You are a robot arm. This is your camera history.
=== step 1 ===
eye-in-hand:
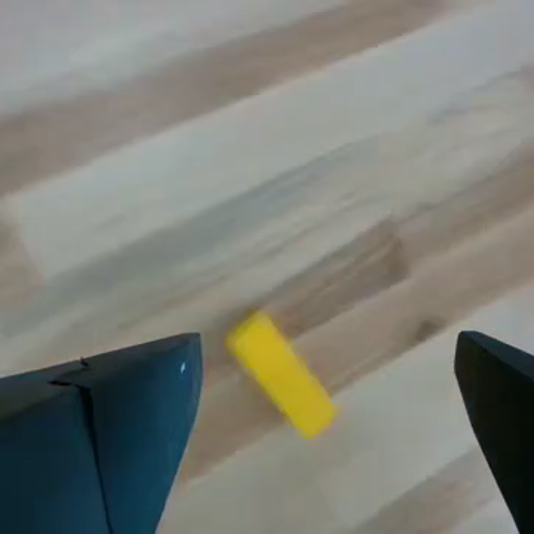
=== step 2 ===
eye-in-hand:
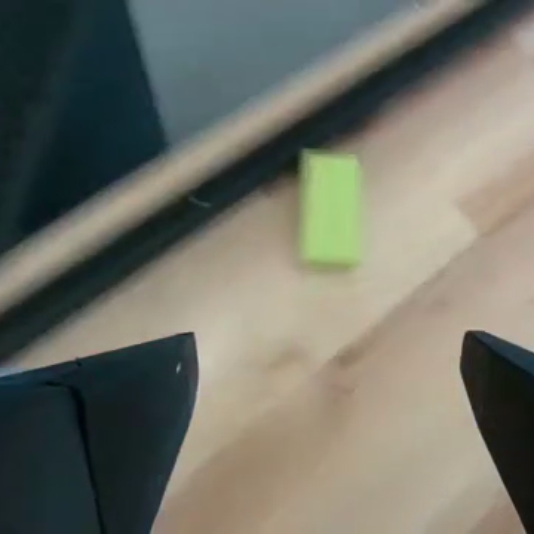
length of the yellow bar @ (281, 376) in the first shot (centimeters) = 7.9
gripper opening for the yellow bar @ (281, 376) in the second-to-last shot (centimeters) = 3.0
